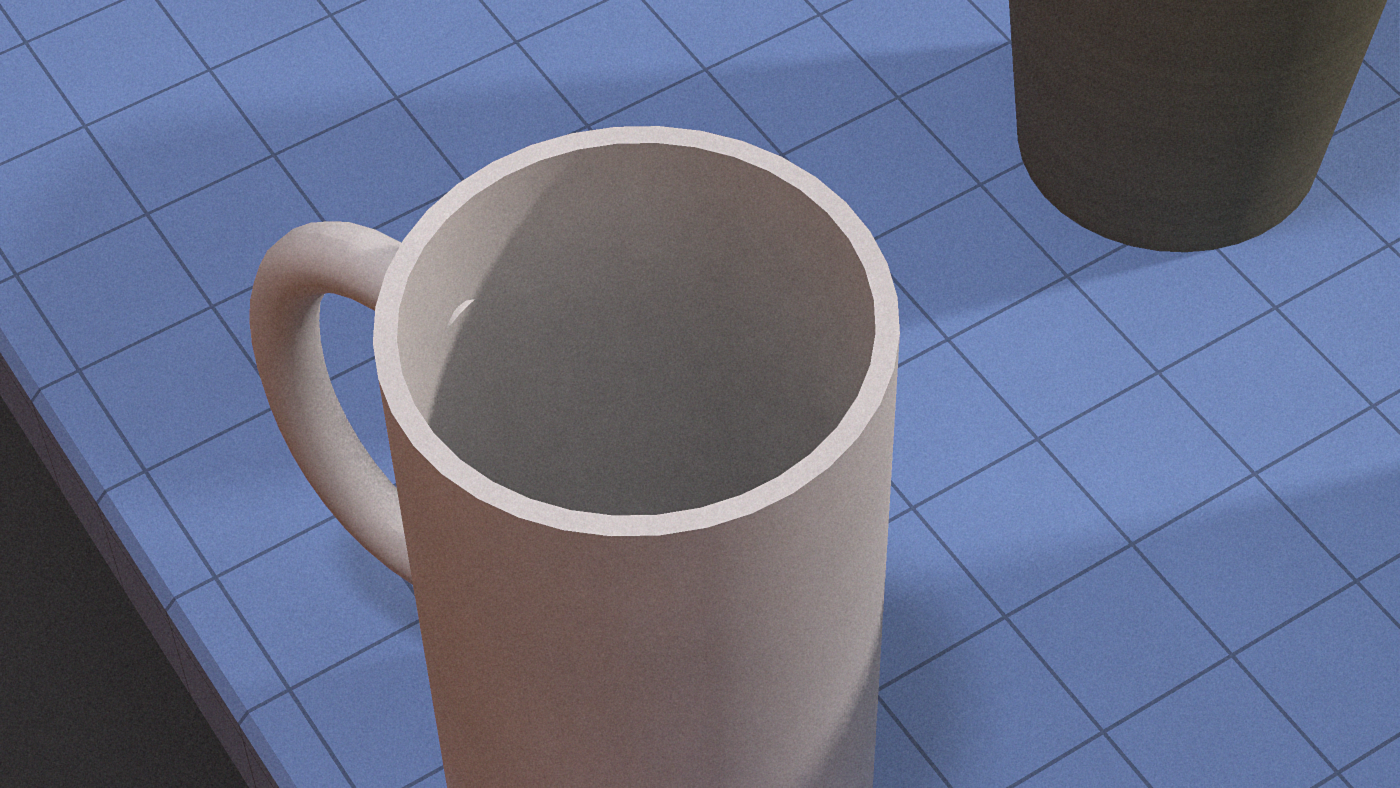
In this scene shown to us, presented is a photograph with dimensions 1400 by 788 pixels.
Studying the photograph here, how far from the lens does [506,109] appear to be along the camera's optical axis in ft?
1.789

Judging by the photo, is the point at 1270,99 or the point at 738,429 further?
the point at 1270,99

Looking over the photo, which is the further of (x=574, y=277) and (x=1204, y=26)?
(x=1204, y=26)

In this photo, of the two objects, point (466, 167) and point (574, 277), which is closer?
point (574, 277)

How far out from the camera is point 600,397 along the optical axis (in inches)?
16.89

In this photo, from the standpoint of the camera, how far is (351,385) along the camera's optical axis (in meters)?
0.507

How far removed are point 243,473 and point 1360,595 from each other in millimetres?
185

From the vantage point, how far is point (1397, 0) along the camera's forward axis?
0.559m

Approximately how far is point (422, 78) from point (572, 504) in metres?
0.132

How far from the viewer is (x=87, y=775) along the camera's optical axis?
4.490 ft

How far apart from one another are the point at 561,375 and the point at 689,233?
34 mm

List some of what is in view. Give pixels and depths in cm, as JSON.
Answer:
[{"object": "mug", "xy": [614, 398], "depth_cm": 43.0}]

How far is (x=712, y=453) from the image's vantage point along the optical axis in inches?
17.29

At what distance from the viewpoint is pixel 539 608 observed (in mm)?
365

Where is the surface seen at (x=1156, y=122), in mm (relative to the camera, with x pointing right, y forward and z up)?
(76, 491, 45)

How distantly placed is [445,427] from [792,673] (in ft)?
0.198

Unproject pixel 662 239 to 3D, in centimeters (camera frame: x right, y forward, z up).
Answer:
(-0.5, 40.2, 2.1)

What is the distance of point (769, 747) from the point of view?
39.6 centimetres
